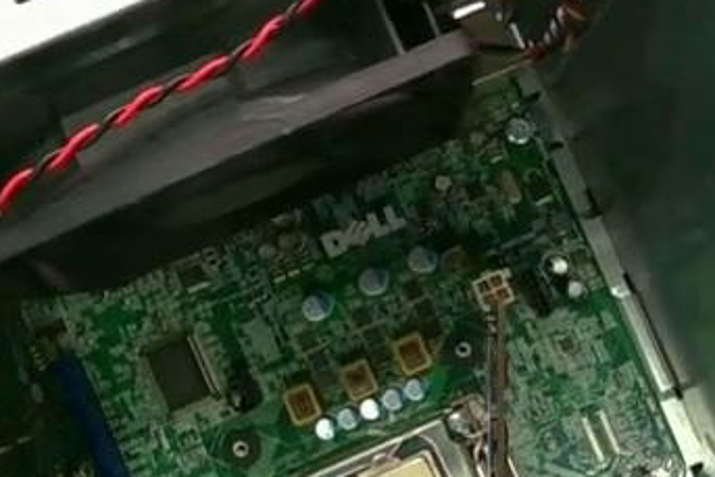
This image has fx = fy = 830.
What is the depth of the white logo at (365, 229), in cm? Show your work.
Physical size ≈ 2.5 cm
Edge pixels: (324, 247), (399, 215)
Size in pixels = √((399 − 324)² + (247 − 215)²) = 82 px
Depth = focal length × physical size / size in pixels = 830 × 2.5 / 82 = 25.3 cm
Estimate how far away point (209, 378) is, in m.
0.253
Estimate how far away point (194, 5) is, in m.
0.114
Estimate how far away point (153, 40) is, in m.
0.115
